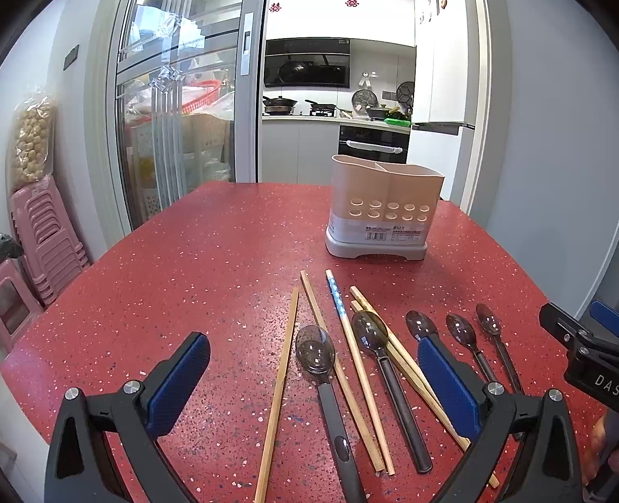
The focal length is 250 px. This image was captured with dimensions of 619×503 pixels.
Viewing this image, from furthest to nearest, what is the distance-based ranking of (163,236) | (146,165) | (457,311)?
(146,165) > (163,236) > (457,311)

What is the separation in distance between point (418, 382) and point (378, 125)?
2025 mm

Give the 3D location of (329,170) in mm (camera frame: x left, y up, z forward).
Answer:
(-170, 710, 2080)

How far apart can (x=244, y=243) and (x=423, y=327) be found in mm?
282

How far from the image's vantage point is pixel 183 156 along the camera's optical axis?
0.78m

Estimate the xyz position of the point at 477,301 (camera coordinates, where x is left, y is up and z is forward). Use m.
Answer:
(-0.222, -0.064, 0.270)

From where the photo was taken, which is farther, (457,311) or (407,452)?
(457,311)

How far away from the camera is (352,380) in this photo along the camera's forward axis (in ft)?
0.60

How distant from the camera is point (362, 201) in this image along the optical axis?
311 mm

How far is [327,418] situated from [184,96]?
95.9 cm

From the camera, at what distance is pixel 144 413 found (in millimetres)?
51

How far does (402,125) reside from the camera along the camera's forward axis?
1.74 m

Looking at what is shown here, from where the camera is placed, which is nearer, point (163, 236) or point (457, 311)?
point (457, 311)

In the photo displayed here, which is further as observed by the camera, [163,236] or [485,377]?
[163,236]

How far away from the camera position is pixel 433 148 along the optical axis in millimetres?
904

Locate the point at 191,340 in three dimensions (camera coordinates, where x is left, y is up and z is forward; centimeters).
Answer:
(5.1, -3.8, 9.3)

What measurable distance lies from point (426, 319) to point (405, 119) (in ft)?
6.90

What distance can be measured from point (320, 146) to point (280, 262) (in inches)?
74.62

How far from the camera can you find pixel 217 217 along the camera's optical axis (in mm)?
472

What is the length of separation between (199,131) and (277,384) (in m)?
0.88

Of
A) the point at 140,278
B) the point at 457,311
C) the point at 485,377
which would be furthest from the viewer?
the point at 140,278

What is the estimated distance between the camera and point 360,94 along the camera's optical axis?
208.5 cm

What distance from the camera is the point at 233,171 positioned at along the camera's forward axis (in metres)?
0.74
